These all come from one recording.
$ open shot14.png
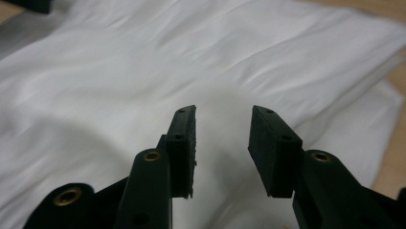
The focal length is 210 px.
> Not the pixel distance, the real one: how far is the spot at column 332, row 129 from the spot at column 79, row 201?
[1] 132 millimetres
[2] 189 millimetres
2
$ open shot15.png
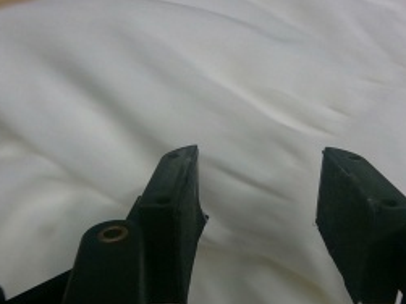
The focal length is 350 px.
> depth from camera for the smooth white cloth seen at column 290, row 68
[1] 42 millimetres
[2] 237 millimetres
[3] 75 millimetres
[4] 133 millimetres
2
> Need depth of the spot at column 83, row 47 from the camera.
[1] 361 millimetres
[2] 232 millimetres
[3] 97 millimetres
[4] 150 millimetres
2
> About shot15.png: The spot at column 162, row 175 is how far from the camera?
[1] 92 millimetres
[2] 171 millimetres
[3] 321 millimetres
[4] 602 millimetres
1
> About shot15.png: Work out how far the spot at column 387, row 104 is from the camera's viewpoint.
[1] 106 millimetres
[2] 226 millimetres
2
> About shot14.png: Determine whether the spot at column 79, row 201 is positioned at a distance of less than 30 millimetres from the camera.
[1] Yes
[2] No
2
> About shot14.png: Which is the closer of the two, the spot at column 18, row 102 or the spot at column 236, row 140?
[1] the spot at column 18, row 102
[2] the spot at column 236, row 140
2
